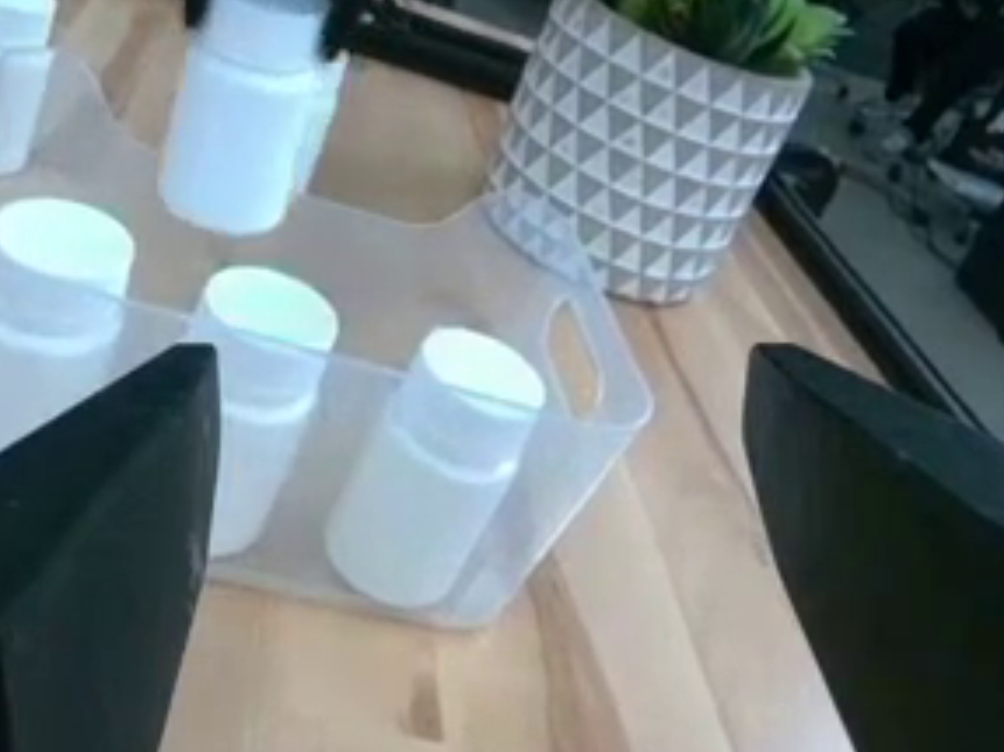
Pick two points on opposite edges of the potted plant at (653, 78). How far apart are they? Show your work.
Actual size ~ 12.3 cm
Endpoints: (548, 22), (780, 146)
Apparent size = sqrt((780 - 548)**2 + (146 - 22)**2) = 263 px
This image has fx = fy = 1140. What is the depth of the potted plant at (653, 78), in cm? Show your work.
Distance = focal length * actual size / apparent size = 1140 * 12.3 / 263 = 53.3 cm
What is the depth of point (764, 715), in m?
0.334
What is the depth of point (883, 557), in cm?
8.5
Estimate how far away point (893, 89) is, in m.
3.925
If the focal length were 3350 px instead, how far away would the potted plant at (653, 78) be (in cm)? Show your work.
Distance = focal length * actual size / apparent size = 3350 * 12.3 / 263 = 156.7 cm
